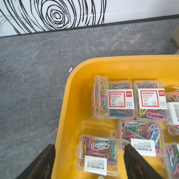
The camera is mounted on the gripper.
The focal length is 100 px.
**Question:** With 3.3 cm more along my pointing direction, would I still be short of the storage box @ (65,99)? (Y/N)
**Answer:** Y

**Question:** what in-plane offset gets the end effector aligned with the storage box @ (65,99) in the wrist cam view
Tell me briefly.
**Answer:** That's 3.8 cm left and 0.6 cm up.

